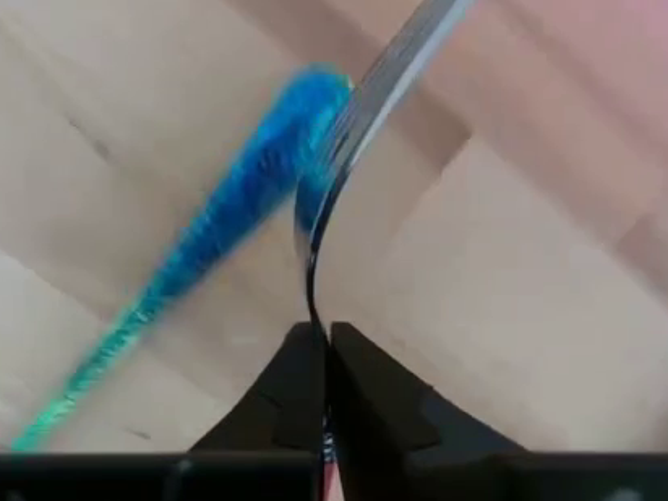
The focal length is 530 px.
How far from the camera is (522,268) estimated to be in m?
0.14

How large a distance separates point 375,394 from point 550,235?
0.279 ft

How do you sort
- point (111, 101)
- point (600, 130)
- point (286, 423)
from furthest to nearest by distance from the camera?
point (600, 130), point (111, 101), point (286, 423)

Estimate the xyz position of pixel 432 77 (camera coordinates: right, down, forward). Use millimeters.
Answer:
(23, -41, 127)

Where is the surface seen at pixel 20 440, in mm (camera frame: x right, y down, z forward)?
(-80, 48, 126)

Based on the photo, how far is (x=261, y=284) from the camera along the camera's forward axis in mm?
129

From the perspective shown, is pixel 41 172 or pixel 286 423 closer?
pixel 286 423

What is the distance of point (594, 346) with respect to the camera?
14.7cm

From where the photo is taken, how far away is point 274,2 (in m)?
0.12

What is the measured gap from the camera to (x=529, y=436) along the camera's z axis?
149mm

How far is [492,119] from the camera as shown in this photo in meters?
0.13

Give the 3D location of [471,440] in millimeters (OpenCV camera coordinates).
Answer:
(16, 22, 63)

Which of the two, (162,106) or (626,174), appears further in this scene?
(626,174)

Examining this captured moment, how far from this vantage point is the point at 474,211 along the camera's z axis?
0.443 feet

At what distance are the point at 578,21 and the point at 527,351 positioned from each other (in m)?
0.08

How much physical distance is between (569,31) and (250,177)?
0.275 feet

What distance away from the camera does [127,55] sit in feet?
0.38

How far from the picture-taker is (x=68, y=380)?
0.12m

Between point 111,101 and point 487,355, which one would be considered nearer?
point 111,101

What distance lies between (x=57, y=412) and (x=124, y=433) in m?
0.02

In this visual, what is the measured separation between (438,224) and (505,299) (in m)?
0.03

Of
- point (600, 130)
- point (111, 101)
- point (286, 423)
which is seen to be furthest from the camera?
point (600, 130)

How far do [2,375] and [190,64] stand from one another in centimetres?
8.9
